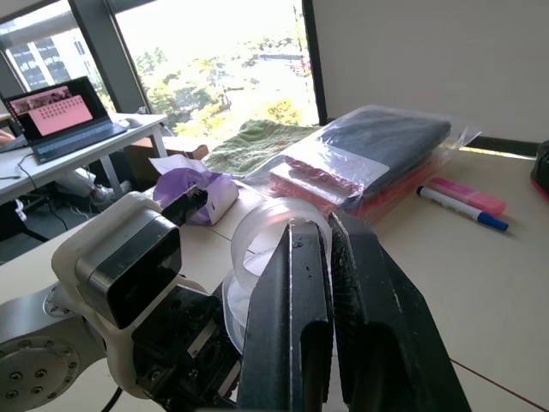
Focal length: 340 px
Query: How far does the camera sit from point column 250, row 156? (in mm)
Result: Approximately 729 millimetres.
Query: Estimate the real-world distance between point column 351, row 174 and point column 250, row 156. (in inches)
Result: Somewhere around 12.5 inches.
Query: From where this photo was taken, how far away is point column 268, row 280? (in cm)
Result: It's 7.0 centimetres away.
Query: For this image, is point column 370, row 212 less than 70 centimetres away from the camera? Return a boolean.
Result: True
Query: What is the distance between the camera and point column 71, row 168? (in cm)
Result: Maybe 121.1 centimetres.
